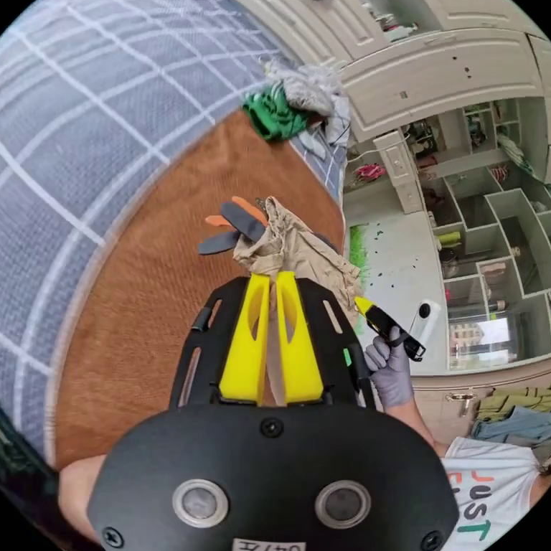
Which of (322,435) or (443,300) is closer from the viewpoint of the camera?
(322,435)

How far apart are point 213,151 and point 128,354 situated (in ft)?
1.770

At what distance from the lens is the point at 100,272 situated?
0.879 feet

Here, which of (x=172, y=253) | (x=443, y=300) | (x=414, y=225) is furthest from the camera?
(x=414, y=225)

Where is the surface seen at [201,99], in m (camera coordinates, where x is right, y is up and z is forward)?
(-0.233, 0.557, 0.465)

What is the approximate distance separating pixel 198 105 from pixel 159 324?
2.058 feet

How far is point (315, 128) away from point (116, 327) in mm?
1350

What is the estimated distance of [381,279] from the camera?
78.40 inches

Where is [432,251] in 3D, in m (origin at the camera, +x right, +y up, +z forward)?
(1.622, 0.239, 1.693)

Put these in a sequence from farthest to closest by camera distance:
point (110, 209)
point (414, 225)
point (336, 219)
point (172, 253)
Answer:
point (414, 225), point (336, 219), point (172, 253), point (110, 209)

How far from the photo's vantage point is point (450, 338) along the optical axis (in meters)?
1.330

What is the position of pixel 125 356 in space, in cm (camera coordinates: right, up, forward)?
(-26.5, -14.5, 28.2)

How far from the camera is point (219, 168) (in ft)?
1.644

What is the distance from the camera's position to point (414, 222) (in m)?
1.965

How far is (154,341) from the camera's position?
1.082 ft

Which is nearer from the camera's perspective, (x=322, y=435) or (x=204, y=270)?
(x=322, y=435)

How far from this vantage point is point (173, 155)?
399mm

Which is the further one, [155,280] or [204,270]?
[204,270]

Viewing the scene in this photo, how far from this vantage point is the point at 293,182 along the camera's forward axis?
77.4 cm

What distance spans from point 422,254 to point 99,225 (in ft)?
7.801

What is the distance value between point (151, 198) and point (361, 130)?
1.761 metres

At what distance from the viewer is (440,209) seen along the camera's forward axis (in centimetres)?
206.1

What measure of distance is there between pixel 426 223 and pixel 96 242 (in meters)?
2.616
